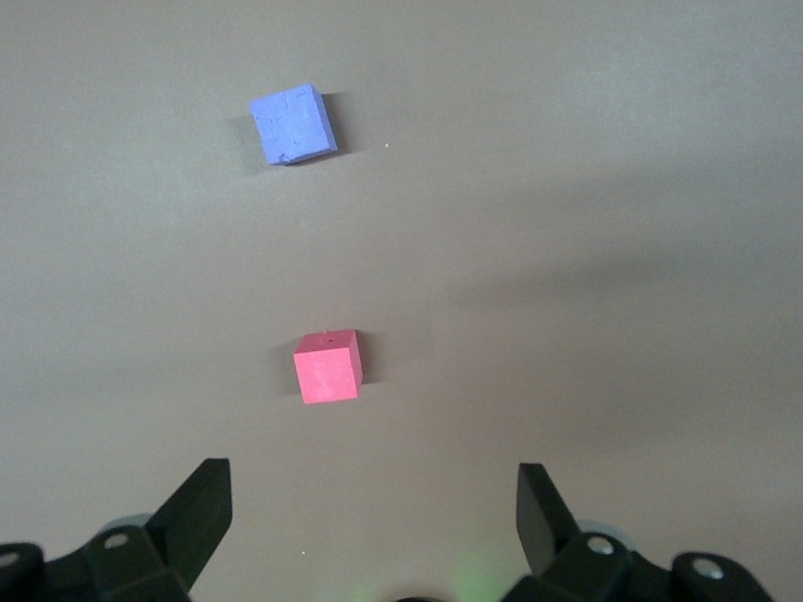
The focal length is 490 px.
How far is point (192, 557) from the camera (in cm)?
12.5
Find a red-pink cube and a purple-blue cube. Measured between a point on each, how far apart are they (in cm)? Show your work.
Red-pink cube: at (328, 356), depth ~ 51.3 cm
Purple-blue cube: at (291, 118), depth ~ 45.0 cm
Difference across the image ~ 22.9 cm
Depth difference = 51.3 - 45.0 = 6.3 cm
Distance = sqrt(difference across the image**2 + depth difference**2) = sqrt(22.9**2 + 6.3**2) = 23.8 cm
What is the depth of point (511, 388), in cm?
58.5
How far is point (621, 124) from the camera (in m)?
0.51
